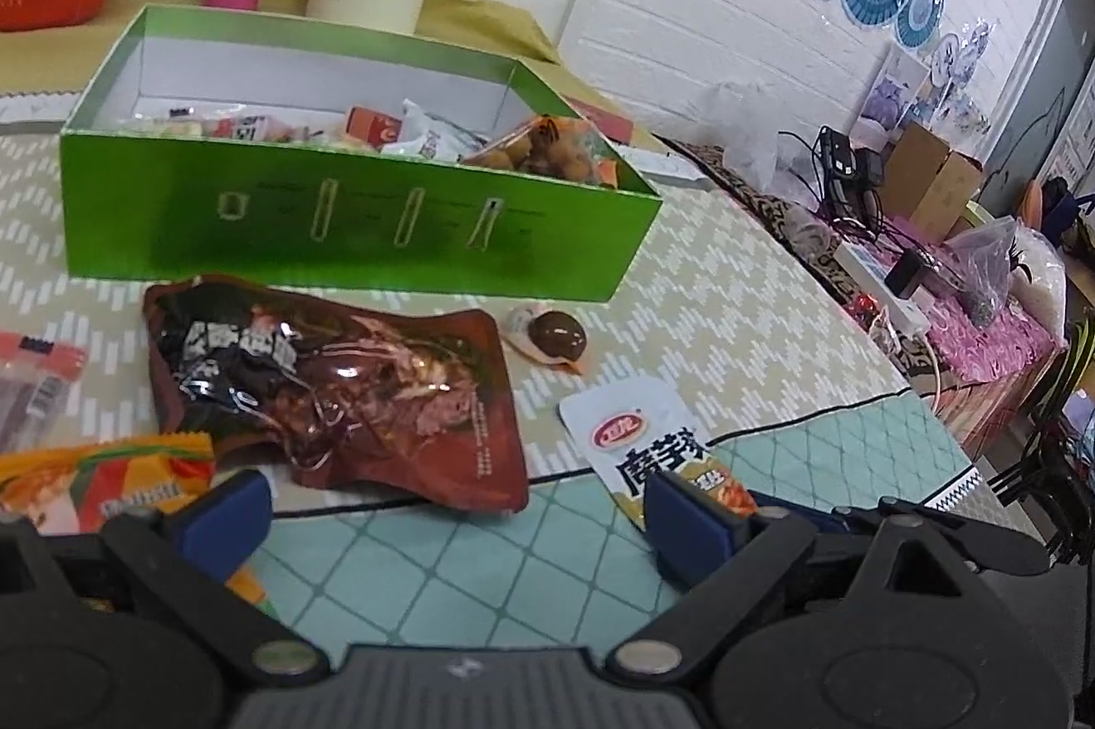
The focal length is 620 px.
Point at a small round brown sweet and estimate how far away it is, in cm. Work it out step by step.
Position in the image: (554, 331)
Endpoints: (539, 316), (579, 356)
Span in the image = √((579 − 539)² + (356 − 316)²) = 57 px
Actual span ≈ 2.7 cm
Depth = focal length × actual span ÷ span in the image = 620 × 2.7 ÷ 57 = 29.4 cm
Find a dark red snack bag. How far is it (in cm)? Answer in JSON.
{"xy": [360, 395], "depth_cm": 22.2}
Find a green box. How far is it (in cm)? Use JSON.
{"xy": [153, 207], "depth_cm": 22.0}
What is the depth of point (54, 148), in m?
0.29
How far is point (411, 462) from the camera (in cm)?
20.5
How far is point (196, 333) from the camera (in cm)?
20.5
